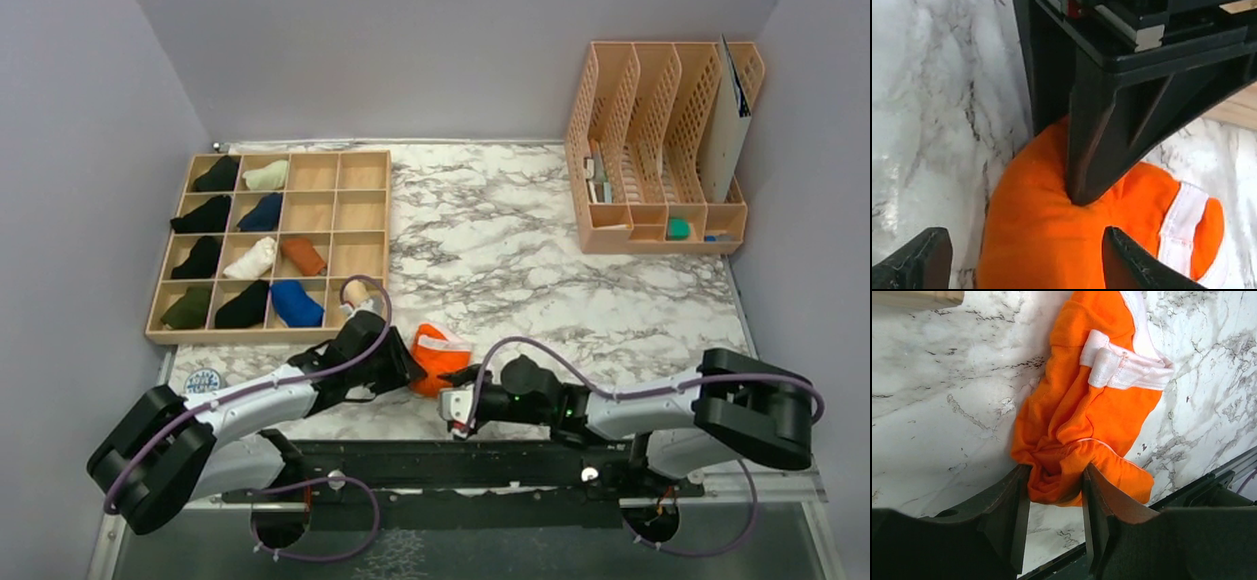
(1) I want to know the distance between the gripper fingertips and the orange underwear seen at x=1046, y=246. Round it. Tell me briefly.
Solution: Approximately 3 centimetres.
